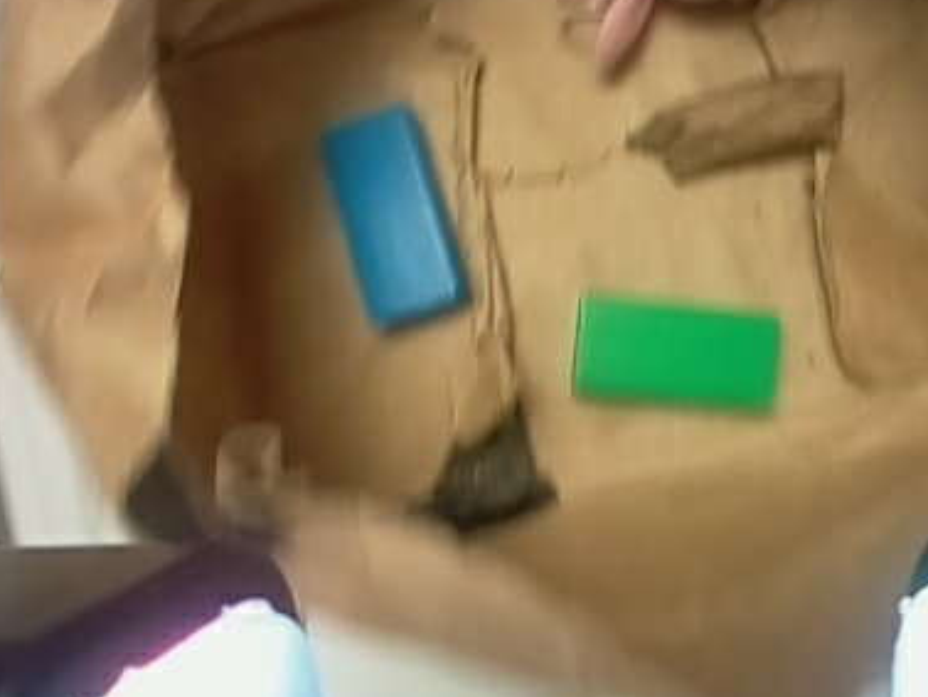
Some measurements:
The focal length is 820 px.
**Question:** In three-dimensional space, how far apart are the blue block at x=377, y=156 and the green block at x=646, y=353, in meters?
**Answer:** My estimate is 0.100 m.

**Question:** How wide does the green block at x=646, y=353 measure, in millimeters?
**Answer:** Around 29 mm, I'd say.

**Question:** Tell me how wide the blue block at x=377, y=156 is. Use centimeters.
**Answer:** Looks like 3.0 cm.

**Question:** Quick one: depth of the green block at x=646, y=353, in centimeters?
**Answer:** I'd estimate 24.5 cm.

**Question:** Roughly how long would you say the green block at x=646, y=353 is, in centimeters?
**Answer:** I'd guess 6.1 cm.

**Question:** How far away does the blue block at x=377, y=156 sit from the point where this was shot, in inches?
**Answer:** Maybe 9.6 in.

